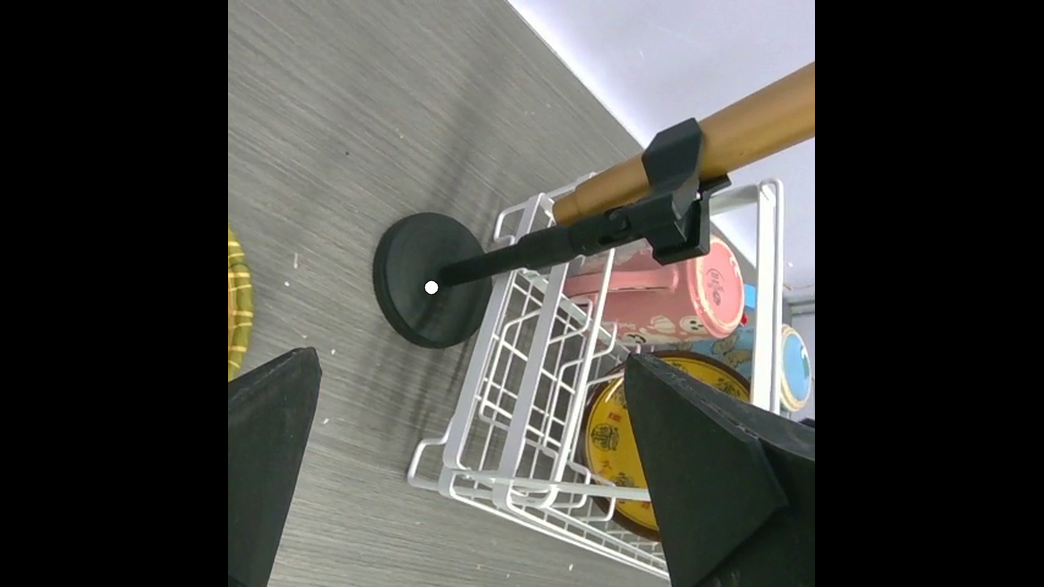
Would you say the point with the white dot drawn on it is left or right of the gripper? left
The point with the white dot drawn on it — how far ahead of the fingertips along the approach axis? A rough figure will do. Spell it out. nineteen centimetres
